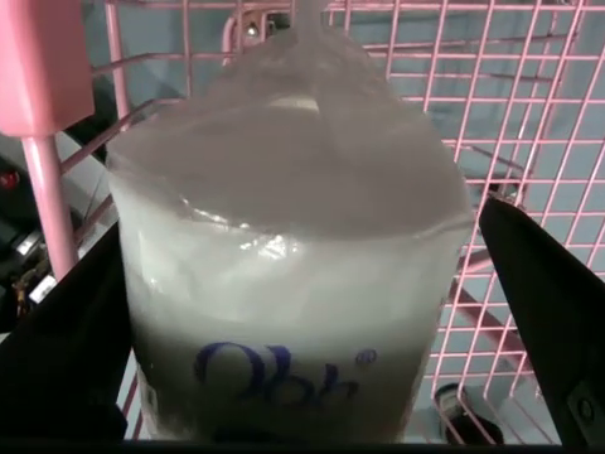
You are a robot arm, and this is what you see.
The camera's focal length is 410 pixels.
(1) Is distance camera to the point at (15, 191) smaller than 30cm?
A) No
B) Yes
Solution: A
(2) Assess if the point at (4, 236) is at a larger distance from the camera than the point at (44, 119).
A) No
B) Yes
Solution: B
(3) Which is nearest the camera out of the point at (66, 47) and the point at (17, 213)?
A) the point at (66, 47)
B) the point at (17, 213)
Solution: A
